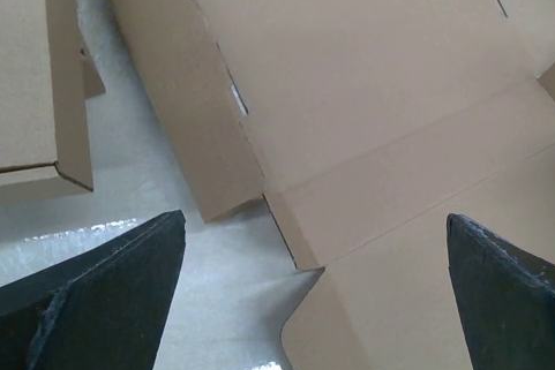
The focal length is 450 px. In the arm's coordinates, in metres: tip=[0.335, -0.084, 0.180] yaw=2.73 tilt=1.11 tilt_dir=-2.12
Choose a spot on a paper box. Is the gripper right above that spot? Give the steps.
Paper box: at (24, 137)
Where the gripper would land: (258, 242)
Error right in the picture ≈ -0.103 m
Error up in the picture ≈ 0.033 m
Picture right, in the arm's axes = (cos(yaw), sin(yaw)) = (cos(2.73), sin(2.73)) = (-0.916, 0.400)
Picture up, in the arm's axes = (-sin(yaw), cos(yaw)) = (-0.400, -0.916)
Move = error right × picture right + error up × picture up = -0.103 × (-0.916, 0.400) + 0.033 × (-0.400, -0.916) = (0.081, -0.071) m
Goal = tip + move = (0.335, -0.084) + (0.081, -0.071) = (0.416, -0.155) m
Distance to move = √(0.081² + (-0.071)²) = 0.108 m
Lined up (within 0.02 m)? 0.108 ≥ 0.02, so no
